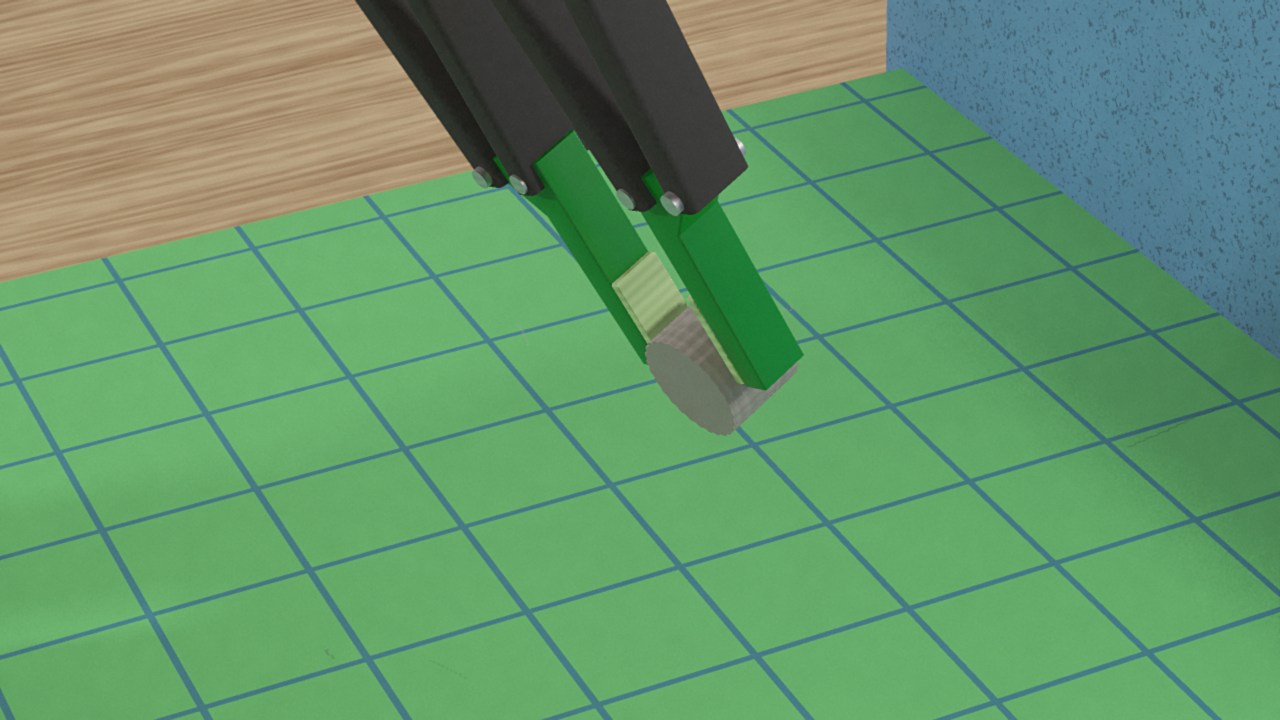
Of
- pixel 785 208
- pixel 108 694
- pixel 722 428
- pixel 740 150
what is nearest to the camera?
pixel 740 150

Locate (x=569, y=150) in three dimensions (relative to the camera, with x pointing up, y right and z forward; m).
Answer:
(0.041, -0.014, 0.591)

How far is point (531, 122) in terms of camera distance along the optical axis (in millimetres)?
587

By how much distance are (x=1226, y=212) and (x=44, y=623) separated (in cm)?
37.0

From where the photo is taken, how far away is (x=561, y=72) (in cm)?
54.6

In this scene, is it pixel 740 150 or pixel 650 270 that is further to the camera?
pixel 650 270

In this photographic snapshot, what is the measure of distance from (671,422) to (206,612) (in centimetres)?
15.4

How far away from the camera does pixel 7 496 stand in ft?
2.804

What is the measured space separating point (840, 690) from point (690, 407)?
18.5cm

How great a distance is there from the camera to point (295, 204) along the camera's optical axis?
2746mm

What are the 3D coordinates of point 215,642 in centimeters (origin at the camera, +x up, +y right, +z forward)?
(-7.5, -11.2, 79.2)

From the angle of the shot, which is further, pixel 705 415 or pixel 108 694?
pixel 108 694

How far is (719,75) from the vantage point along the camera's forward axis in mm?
2951

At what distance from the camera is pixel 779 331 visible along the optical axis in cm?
57.9

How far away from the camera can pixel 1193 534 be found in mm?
821

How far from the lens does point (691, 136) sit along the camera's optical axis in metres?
0.540

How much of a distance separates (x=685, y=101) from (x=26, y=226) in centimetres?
226.0

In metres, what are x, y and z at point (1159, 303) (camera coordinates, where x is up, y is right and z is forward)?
(0.018, 0.161, 0.928)

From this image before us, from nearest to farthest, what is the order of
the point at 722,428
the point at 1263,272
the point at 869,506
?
1. the point at 722,428
2. the point at 869,506
3. the point at 1263,272

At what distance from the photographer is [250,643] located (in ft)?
2.594

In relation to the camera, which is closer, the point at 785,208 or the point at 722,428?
the point at 722,428
